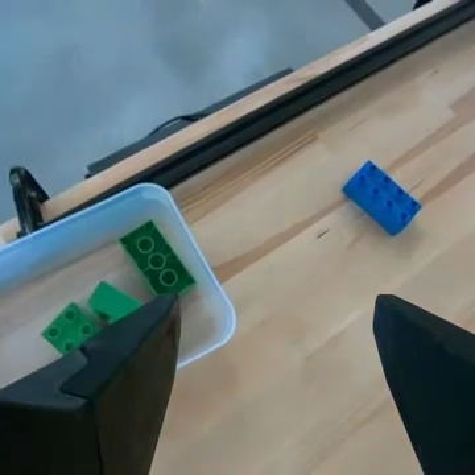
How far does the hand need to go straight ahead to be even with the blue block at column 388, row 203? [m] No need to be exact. Approx. 0.27 m.
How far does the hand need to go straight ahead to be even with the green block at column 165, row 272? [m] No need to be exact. Approx. 0.21 m.
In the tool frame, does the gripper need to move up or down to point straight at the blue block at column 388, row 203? Down.
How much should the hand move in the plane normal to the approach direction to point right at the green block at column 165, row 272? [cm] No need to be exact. 7 cm to the left and 8 cm down.
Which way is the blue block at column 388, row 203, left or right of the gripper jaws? Right.
